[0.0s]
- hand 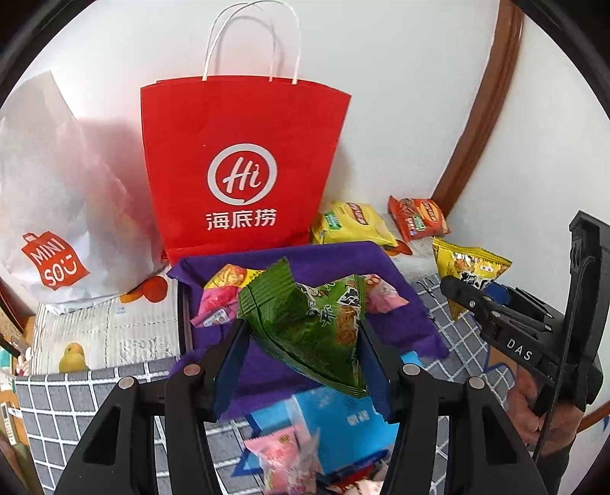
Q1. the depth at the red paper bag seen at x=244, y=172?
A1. about 257 millimeters

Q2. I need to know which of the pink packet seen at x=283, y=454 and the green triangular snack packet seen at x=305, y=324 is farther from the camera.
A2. the pink packet

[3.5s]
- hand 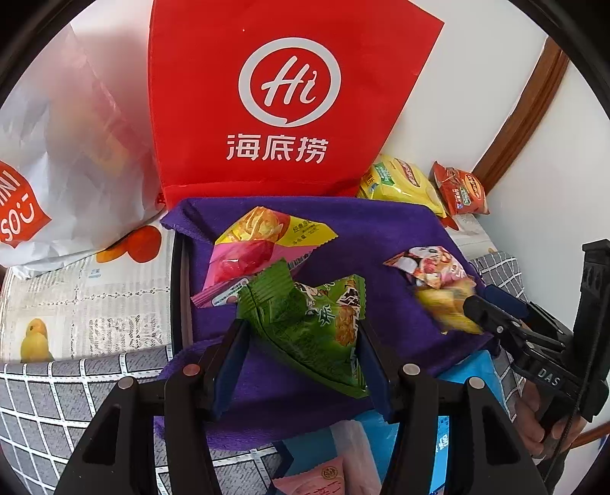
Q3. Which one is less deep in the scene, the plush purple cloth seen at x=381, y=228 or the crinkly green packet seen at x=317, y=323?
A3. the crinkly green packet

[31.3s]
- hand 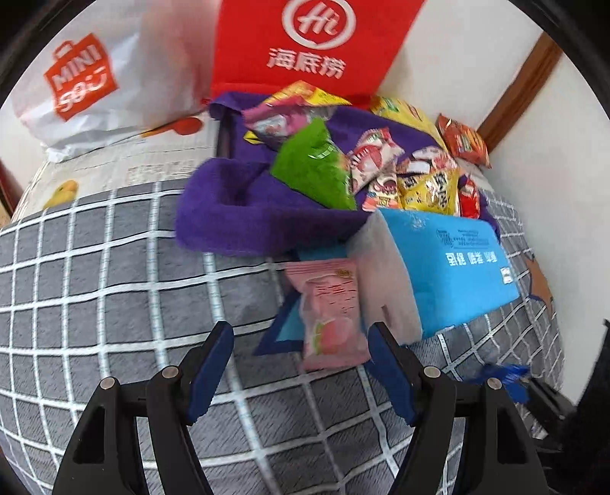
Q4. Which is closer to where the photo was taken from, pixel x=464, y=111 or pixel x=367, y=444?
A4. pixel x=367, y=444

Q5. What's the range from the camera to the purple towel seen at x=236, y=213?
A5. about 135 millimeters

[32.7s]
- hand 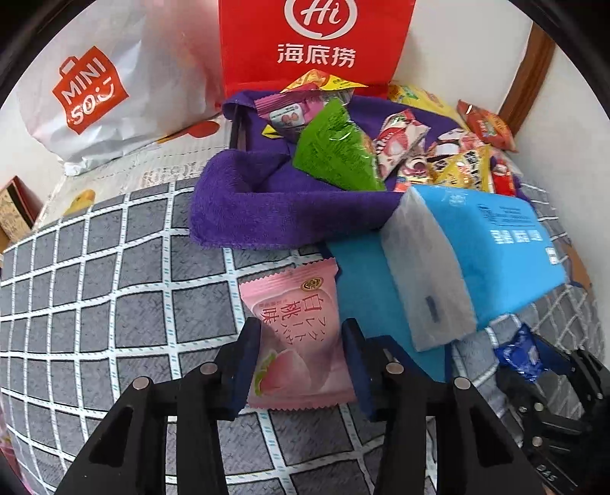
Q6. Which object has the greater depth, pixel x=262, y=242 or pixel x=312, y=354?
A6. pixel x=262, y=242

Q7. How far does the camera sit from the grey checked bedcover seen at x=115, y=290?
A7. about 121 millimeters

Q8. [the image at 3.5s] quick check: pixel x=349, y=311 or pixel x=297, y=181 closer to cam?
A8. pixel x=349, y=311

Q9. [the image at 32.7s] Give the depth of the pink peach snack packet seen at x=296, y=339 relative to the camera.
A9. about 108 millimeters

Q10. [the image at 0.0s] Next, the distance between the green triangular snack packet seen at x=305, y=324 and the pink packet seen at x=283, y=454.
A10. about 183 millimeters

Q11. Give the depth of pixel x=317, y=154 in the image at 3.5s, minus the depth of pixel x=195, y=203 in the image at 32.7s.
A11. 79 millimeters

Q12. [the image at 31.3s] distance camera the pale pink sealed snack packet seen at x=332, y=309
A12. about 144 millimeters

